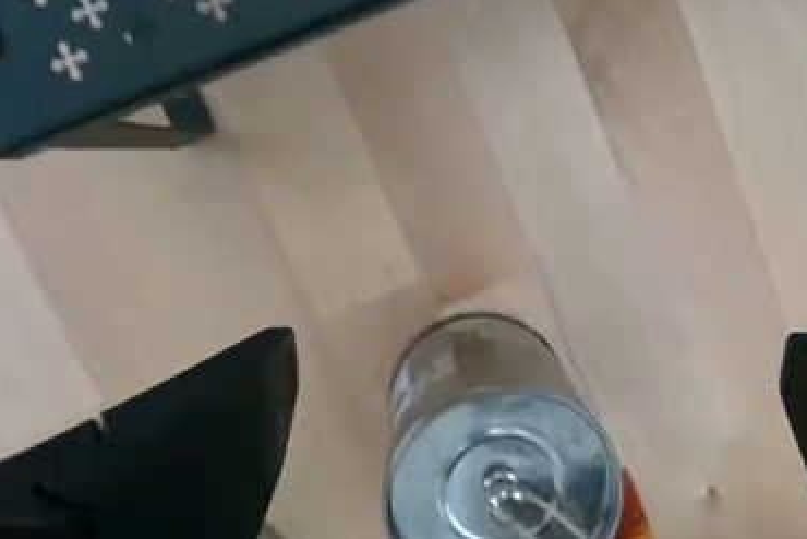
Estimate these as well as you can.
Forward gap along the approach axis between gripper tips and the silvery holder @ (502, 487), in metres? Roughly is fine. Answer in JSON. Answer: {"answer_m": 0.08}
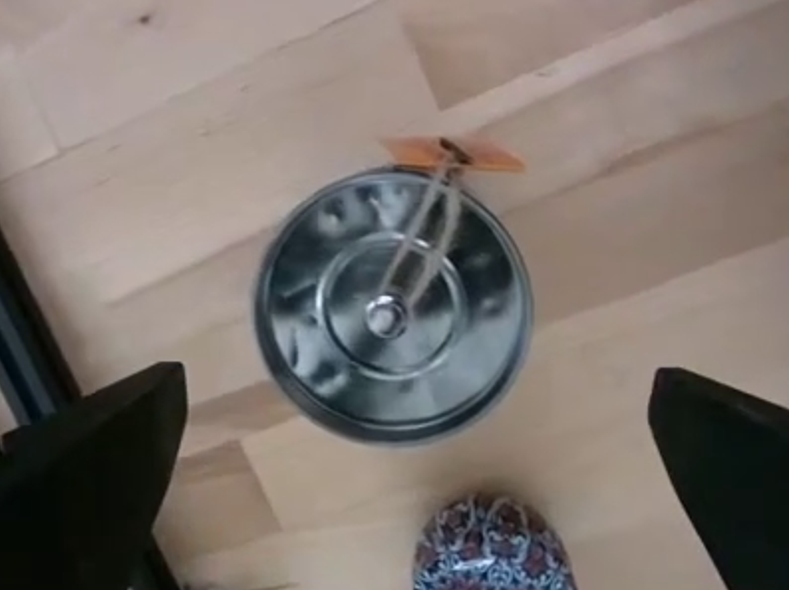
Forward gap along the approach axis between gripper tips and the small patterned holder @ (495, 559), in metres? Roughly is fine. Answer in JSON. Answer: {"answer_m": 0.09}
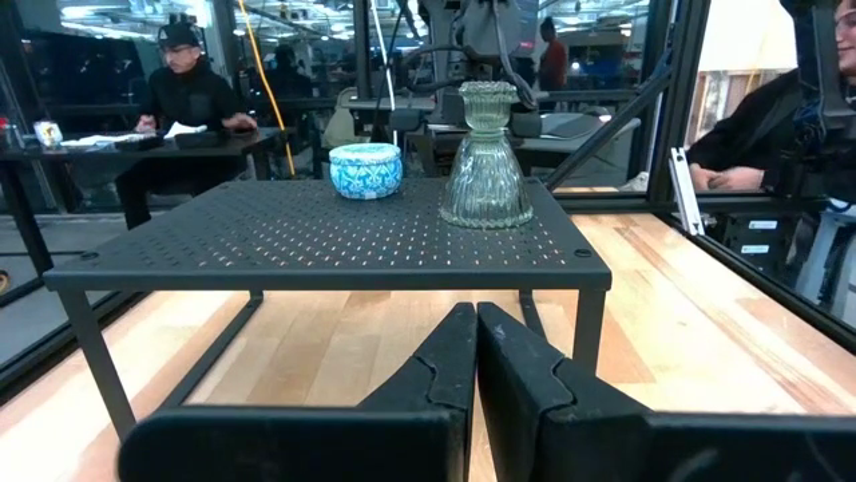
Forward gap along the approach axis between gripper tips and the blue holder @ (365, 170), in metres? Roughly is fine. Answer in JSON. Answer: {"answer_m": 0.27}
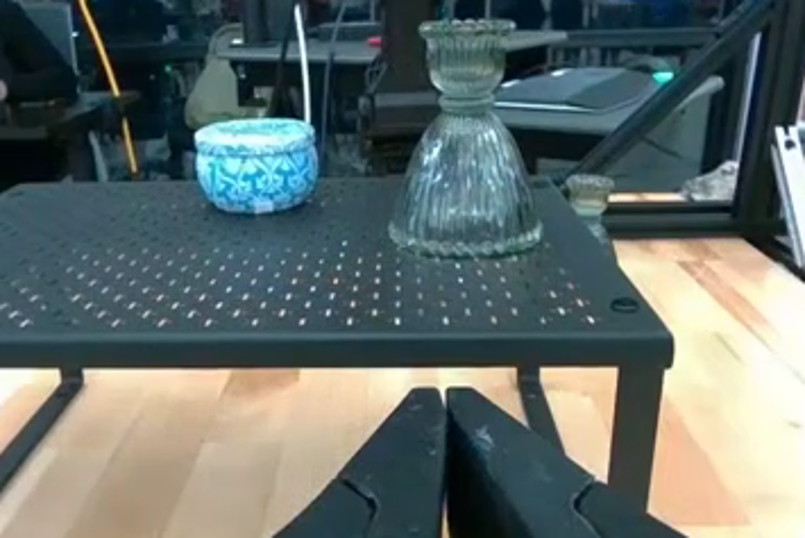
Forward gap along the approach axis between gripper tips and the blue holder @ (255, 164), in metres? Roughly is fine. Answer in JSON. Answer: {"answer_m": 0.27}
